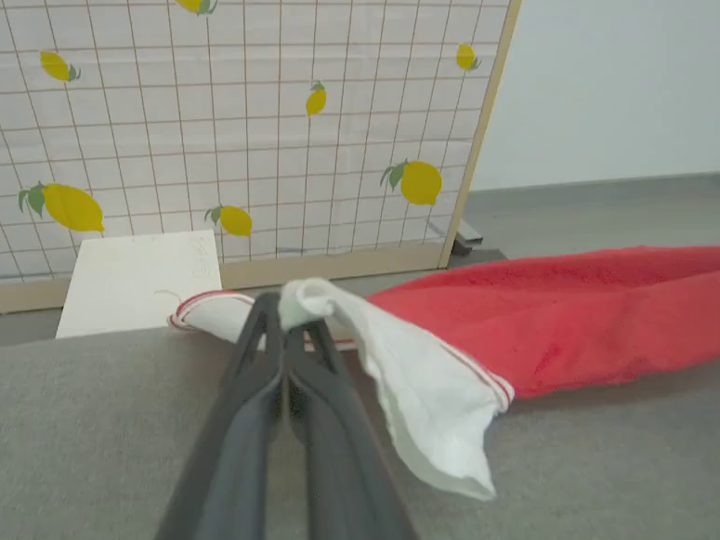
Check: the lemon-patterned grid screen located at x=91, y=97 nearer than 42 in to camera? Yep.
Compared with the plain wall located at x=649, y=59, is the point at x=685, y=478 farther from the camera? Nope.
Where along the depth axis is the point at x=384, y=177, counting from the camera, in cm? The point at x=384, y=177 sits 82.5 cm from the camera.
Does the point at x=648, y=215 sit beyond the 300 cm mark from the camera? Nope.
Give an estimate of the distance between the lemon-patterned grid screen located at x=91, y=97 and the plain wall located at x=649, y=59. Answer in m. As the crow flies, the lemon-patterned grid screen located at x=91, y=97 to the plain wall located at x=649, y=59 is 1.148 m.
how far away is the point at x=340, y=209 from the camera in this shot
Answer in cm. The depth of the point at x=340, y=209 is 83.4 cm.
